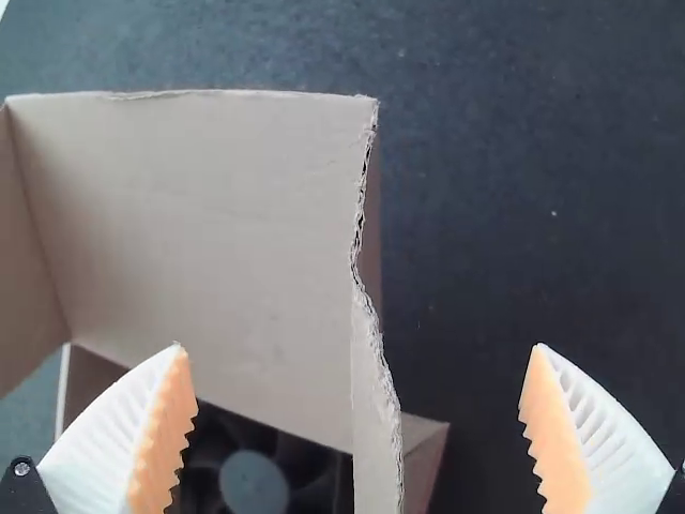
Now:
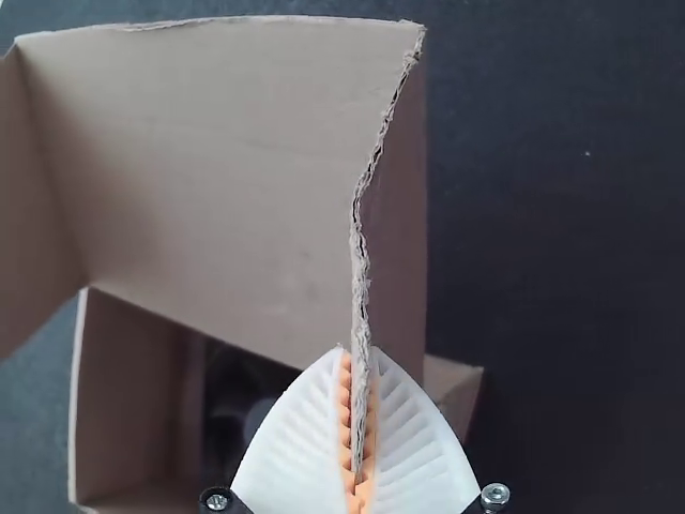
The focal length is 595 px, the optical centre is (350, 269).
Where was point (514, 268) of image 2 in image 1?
[481, 329]
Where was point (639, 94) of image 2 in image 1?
[610, 152]
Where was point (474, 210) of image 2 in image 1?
[443, 273]
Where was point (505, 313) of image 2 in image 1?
[473, 373]
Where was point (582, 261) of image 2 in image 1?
[549, 322]
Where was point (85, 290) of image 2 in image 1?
[67, 346]
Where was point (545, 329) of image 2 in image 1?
[512, 388]
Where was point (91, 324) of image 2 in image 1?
[74, 378]
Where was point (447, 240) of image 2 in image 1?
[417, 302]
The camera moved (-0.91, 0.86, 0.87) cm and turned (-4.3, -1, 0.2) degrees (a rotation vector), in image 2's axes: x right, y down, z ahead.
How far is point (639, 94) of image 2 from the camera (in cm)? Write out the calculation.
Same point in image 1: (610, 152)
Lens distortion: too large to triangulate
Depth by eye ≈ 24.3 cm
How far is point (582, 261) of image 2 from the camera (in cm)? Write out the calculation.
Same point in image 1: (549, 322)
Lens distortion: too large to triangulate
Depth by eye ≈ 25.4 cm
